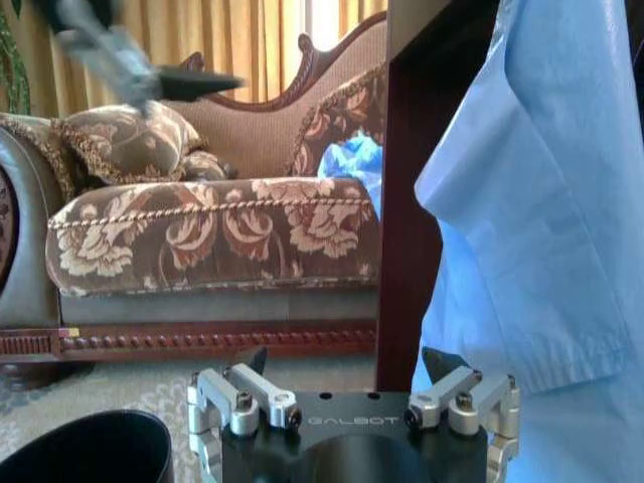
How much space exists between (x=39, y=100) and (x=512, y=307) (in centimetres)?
309.6

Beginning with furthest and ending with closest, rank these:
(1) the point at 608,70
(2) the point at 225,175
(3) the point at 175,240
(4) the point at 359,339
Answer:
(2) the point at 225,175 → (4) the point at 359,339 → (3) the point at 175,240 → (1) the point at 608,70

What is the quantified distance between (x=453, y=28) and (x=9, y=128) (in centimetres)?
110.7

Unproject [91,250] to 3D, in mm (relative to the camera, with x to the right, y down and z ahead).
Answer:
(-615, 5, 851)

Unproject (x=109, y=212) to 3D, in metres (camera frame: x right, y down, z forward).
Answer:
(-0.575, -0.069, 0.863)

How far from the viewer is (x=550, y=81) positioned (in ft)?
0.540

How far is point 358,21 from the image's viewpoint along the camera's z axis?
227.7cm

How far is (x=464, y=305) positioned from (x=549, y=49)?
0.392ft

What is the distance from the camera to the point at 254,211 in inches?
34.64

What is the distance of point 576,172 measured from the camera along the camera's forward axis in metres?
0.157

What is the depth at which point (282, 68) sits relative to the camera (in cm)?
229.4

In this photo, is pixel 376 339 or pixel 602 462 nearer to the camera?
pixel 602 462

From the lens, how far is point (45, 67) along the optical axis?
228.8 centimetres

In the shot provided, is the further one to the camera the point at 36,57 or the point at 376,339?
the point at 36,57

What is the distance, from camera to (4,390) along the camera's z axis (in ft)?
3.249

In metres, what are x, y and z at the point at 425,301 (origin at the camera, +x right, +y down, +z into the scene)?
(0.184, 0.074, 0.601)

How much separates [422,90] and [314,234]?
421 millimetres

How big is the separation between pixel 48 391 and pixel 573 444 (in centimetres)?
130.5

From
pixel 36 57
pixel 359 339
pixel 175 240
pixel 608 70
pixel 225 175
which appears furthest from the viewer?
pixel 36 57

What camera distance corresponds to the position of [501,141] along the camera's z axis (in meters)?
0.180

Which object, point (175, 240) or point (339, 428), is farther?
point (175, 240)

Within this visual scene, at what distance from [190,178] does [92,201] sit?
46.9 centimetres

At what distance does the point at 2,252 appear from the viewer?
2.941 feet
